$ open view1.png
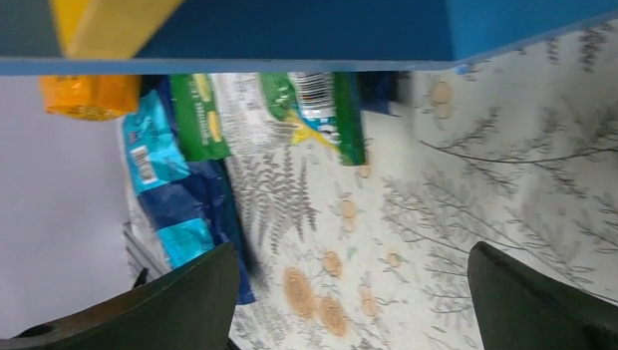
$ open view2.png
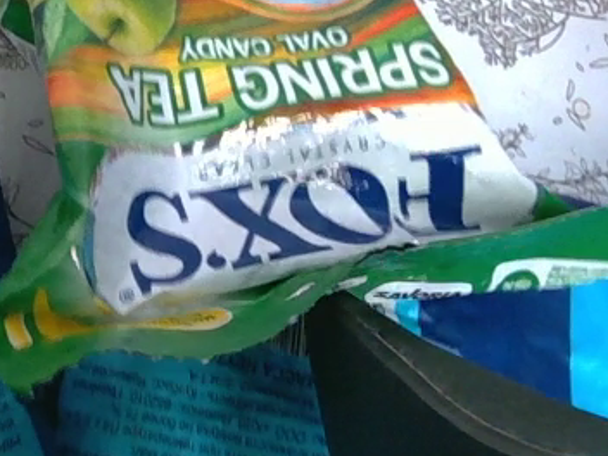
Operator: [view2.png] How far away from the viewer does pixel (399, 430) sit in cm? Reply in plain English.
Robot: 10.2 centimetres from the camera.
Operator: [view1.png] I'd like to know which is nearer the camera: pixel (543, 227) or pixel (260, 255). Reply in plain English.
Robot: Pixel (543, 227), it seems.
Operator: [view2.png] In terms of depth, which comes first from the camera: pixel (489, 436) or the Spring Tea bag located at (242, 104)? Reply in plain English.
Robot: Pretty sure it's pixel (489, 436).
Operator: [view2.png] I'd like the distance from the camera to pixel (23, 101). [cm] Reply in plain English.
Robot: Estimated at 18.5 centimetres.
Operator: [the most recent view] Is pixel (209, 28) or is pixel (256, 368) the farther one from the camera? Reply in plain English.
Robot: Pixel (256, 368) is farther.
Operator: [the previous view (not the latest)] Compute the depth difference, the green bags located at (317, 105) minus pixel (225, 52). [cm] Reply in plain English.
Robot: The green bags located at (317, 105) sits 6.5 centimetres further back.
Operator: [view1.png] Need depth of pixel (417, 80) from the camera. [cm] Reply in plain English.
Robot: It's 19.8 centimetres away.
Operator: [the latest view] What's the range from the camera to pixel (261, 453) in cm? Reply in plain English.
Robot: Approximately 14.8 centimetres.
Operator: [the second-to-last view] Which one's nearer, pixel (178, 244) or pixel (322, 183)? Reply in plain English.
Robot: Looks like pixel (322, 183).
